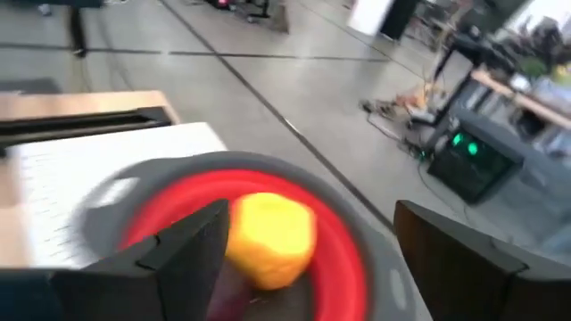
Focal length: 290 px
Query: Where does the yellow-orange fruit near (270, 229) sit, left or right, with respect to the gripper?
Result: left
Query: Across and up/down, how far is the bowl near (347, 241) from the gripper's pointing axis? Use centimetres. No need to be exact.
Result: right: 4cm, down: 9cm
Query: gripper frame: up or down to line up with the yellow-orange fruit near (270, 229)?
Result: down
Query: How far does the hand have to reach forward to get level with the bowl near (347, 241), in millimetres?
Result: about 114mm
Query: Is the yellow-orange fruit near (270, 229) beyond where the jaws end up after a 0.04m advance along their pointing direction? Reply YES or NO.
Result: YES
